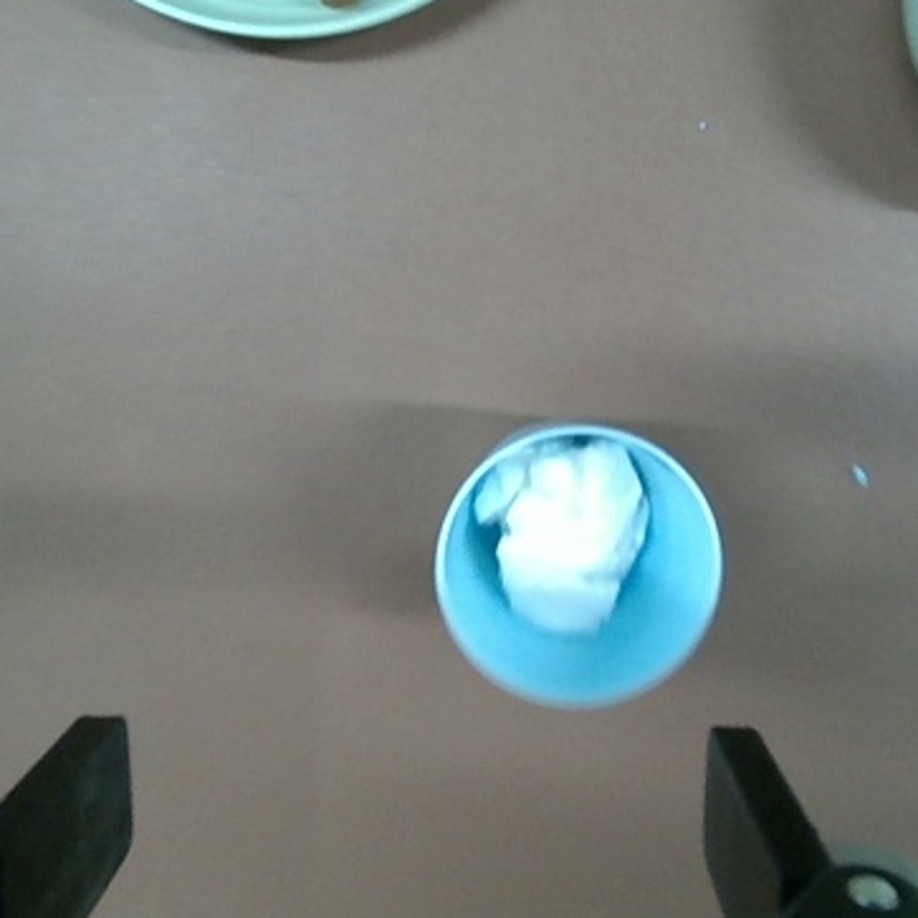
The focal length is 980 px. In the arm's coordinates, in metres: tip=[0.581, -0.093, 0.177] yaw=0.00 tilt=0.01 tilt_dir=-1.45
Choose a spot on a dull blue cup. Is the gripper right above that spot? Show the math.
Dull blue cup: pixel (666, 605)
Going straight down, the gripper lands at: (447, 565)
Gap right in the picture ≈ 0.067 m
Gap up in the picture ≈ -0.012 m
Picture right, in the arm's axes = (cos(yaw), sin(yaw)) = (cos(0.00), sin(0.00)) = (1.000, 0.000)
Picture up, in the arm's axes = (-sin(yaw), cos(yaw)) = (0.000, 1.000)
Move = gap right × picture right + gap up × picture up = 0.067 × (1.000, 0.000) + (-0.012) × (0.000, 1.000) = (0.067, -0.012) m
Goal = tip + move = (0.581, -0.093) + (0.067, -0.012) = (0.648, -0.105) m
Length of the move = √(0.067² + (-0.012)²) = 0.068 m
Lined up (within 0.02 m)? 0.068 ≥ 0.02, so no
